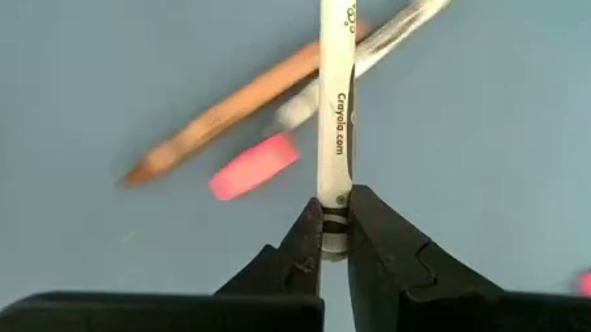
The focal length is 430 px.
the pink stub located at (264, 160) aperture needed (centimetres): 1.2
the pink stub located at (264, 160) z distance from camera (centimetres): 13.4
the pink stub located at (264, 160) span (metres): 0.031
